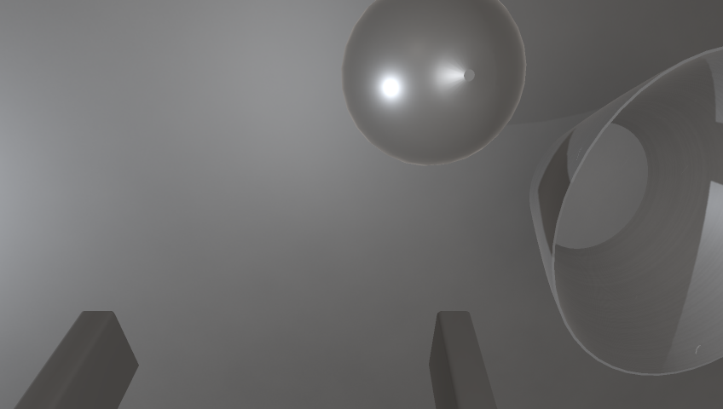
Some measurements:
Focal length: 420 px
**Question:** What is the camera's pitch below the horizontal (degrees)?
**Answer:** 70

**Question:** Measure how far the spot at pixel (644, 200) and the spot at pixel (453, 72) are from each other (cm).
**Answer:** 16.8

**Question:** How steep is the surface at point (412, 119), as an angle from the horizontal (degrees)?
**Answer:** 37

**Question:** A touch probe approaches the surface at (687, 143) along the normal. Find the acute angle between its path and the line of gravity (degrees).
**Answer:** 62

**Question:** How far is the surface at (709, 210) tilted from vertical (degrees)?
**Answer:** 27

